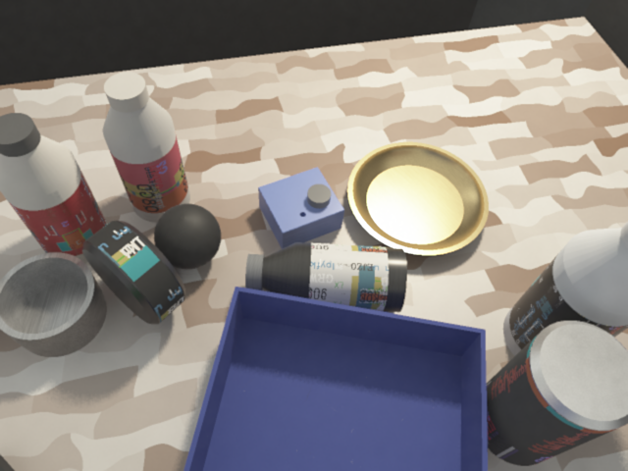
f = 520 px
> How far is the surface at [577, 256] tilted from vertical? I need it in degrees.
About 31 degrees.
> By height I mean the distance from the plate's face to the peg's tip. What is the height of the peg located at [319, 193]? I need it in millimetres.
About 9 mm.
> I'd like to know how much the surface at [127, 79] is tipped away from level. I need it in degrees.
About 0 degrees.
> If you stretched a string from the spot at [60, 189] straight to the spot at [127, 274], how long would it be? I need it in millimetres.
About 85 mm.
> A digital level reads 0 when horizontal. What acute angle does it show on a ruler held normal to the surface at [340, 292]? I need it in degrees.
About 33 degrees.
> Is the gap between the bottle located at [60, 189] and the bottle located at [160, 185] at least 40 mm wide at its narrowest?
Nope.
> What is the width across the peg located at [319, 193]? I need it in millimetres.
About 21 mm.
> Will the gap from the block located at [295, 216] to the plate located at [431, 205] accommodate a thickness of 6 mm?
Yep.
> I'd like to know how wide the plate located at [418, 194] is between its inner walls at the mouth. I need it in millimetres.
About 127 mm.
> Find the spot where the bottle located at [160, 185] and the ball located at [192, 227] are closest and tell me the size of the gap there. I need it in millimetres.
About 15 mm.
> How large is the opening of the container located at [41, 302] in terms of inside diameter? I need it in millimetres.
About 65 mm.
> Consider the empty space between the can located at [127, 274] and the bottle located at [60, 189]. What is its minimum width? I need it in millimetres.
About 21 mm.
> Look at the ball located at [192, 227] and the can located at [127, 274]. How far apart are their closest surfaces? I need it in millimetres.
About 10 mm.
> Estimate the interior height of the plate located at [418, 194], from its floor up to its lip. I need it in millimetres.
About 14 mm.
